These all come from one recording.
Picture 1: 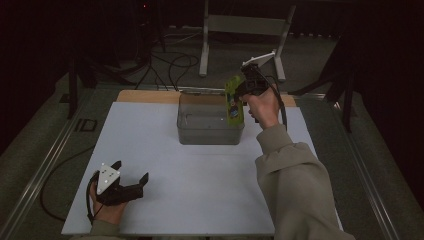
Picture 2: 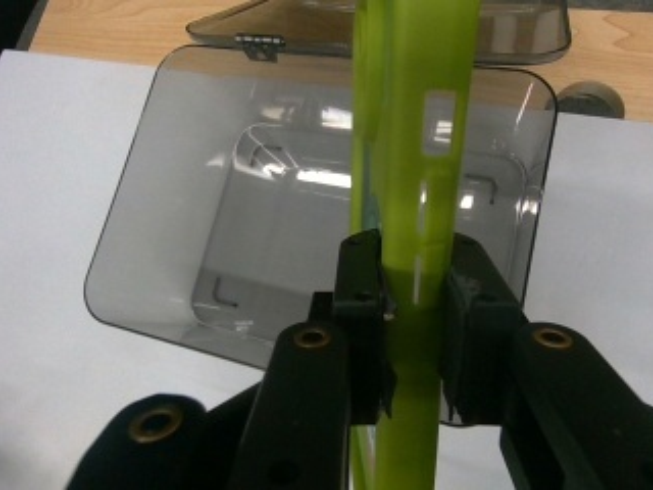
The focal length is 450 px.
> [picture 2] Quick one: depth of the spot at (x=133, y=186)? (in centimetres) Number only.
27.5
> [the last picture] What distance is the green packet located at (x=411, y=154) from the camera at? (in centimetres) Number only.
7.8
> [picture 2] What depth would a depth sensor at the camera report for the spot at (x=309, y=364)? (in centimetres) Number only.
6.6
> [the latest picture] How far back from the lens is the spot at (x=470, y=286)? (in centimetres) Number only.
7.8
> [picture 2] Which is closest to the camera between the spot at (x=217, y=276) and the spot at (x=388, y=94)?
spot at (x=388, y=94)
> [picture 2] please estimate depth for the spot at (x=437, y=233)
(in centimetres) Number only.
8.2
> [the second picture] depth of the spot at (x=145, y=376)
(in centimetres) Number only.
34.7
